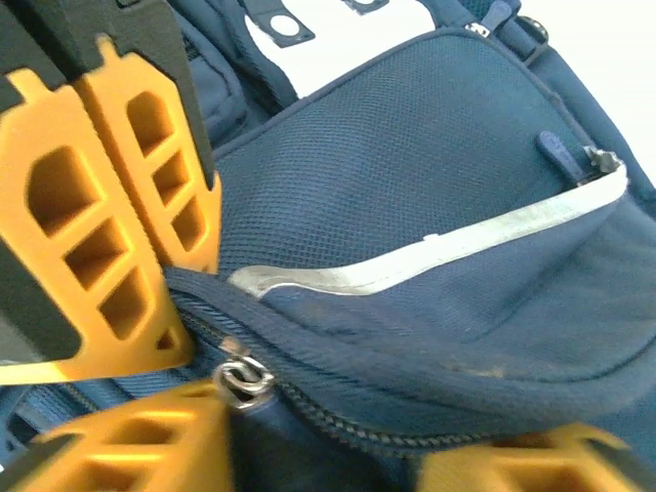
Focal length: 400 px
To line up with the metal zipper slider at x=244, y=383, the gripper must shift left.
